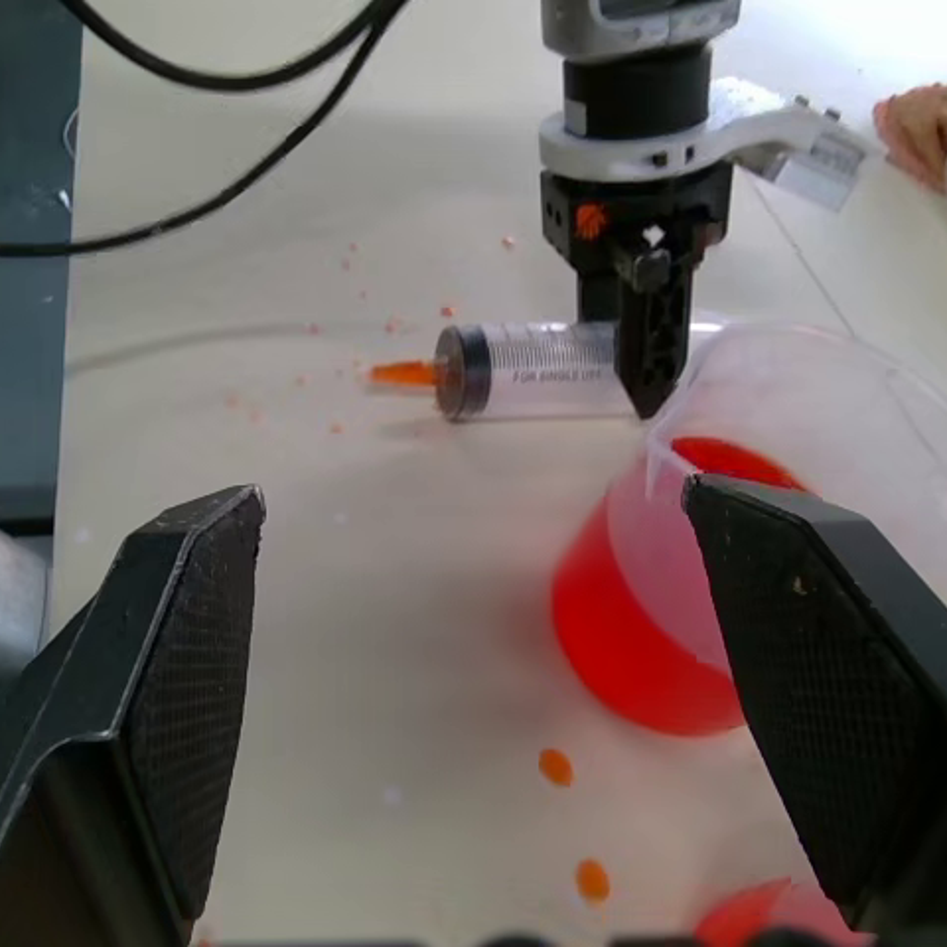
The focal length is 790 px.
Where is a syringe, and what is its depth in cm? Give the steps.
Pixel: (502, 369)
Edges: (499, 323), (502, 416)
Size in pixels = √((502 - 499)² + (416 - 323)²) = 93 px
Physical size ≈ 3.5 cm
Distance = focal length × physical size / size in pixels = 790 × 3.5 / 93 = 29.7 cm
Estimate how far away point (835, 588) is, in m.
0.070
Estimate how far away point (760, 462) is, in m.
0.233
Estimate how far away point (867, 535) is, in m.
0.075
